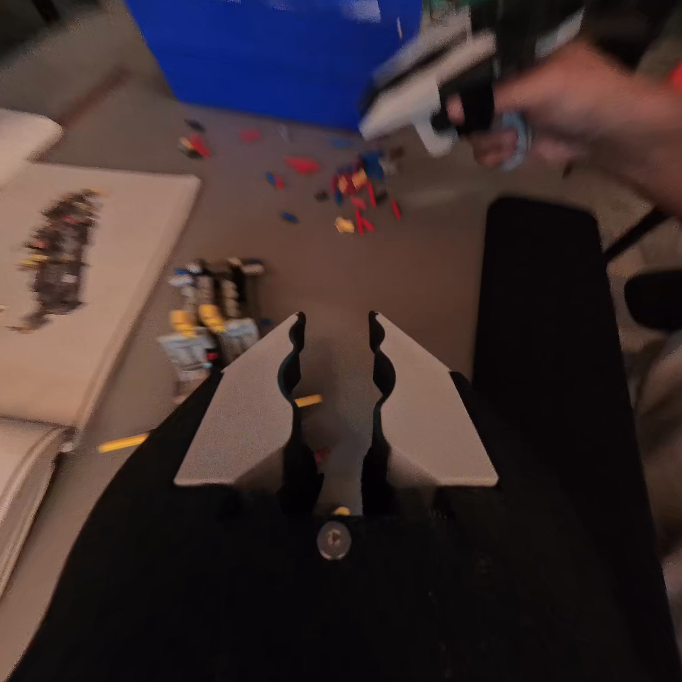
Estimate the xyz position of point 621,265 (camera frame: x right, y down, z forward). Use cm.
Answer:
(116.8, -31.3, 119.3)

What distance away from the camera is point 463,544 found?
0.049 m

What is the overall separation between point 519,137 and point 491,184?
0.218ft

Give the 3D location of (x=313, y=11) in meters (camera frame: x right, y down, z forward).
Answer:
(-0.025, -0.298, 0.259)

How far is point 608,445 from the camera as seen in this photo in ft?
0.594

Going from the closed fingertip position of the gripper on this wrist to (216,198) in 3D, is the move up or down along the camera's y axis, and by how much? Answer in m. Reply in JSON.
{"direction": "up", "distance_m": 0.132}

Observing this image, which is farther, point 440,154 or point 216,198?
point 440,154

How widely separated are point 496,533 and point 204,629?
50 mm

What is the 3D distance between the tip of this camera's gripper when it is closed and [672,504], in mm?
261

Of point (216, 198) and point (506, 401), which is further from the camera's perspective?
point (216, 198)

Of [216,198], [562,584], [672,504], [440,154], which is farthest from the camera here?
[440,154]

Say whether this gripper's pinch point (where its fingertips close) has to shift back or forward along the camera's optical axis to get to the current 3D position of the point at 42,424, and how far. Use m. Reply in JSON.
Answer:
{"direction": "forward", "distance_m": 0.030}

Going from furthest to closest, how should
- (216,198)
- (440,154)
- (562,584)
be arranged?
(440,154), (216,198), (562,584)

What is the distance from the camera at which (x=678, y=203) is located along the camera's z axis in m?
0.226

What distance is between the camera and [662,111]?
20.0 centimetres

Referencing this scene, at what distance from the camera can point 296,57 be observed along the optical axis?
29.5 cm

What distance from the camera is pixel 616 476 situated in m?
0.173

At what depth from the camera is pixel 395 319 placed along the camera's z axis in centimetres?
24.1

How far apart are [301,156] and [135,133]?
0.199 meters

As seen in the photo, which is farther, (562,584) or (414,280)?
(414,280)

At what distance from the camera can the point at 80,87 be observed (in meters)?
0.376

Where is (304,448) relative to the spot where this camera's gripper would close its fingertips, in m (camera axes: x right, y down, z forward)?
(-0.025, 0.087, 0.039)

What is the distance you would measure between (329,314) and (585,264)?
0.226m

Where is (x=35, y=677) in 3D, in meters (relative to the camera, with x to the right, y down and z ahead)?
(-0.042, 0.046, 0.039)

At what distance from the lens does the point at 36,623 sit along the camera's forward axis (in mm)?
150

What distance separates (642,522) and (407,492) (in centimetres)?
20.1

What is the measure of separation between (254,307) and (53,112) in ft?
1.298
